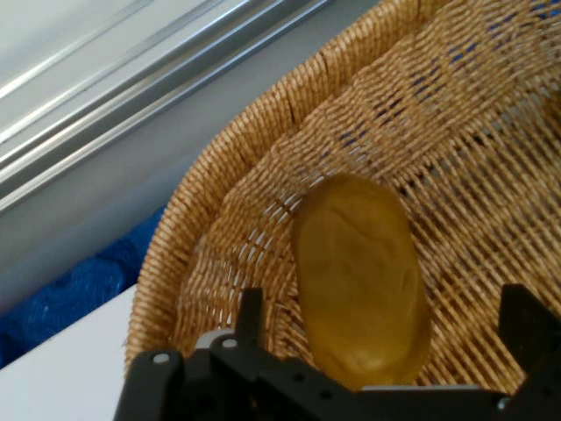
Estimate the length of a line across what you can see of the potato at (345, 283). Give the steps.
Physical size: about 5.0 cm
Edges: (298, 291), (421, 271)
Size in the image = sqrt((421 - 298)^2 + (291 - 271)^2) = 125 px
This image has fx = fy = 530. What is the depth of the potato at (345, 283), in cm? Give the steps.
Depth = focal length * physical size / size in the image = 530 * 5.0 / 125 = 21.2 cm
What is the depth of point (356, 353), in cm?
19.8
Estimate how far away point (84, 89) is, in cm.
35.0
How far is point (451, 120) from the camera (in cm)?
25.7
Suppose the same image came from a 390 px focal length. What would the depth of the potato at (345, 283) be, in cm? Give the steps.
Depth = focal length * physical size / size in the image = 390 * 5.0 / 125 = 15.6 cm
